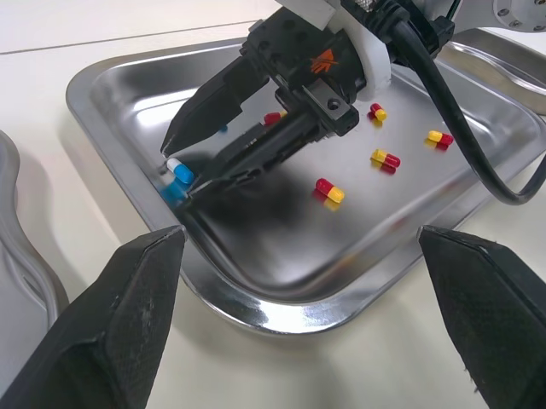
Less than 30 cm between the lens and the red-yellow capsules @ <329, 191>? yes
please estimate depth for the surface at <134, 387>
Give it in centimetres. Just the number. 6.5
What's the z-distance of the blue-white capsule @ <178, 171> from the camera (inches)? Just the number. 7.2
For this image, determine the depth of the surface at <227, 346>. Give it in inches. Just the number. 5.1
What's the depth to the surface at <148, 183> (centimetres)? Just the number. 15.0
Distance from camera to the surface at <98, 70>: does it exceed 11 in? no
